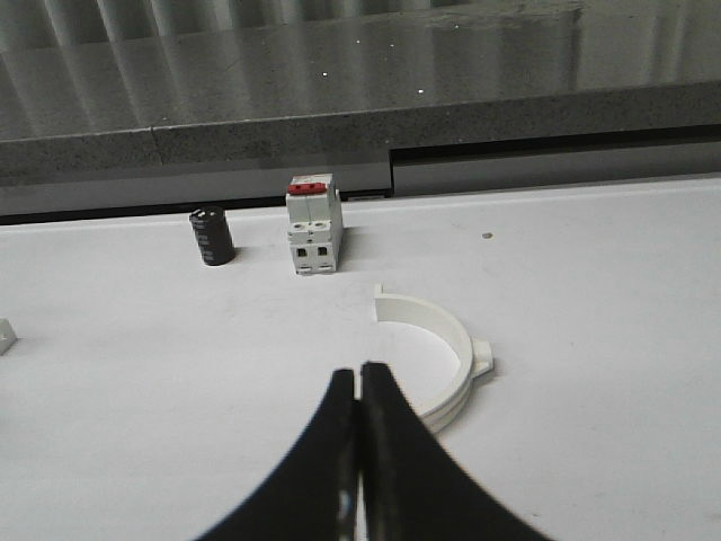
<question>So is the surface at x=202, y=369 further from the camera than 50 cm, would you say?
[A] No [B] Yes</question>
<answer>[A] No</answer>
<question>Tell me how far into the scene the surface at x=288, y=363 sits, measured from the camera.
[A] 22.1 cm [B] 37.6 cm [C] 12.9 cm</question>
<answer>[B] 37.6 cm</answer>
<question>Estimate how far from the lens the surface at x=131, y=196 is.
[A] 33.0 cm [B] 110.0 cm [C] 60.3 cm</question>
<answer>[C] 60.3 cm</answer>
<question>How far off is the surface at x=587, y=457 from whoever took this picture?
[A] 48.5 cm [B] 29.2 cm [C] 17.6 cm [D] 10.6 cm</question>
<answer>[B] 29.2 cm</answer>
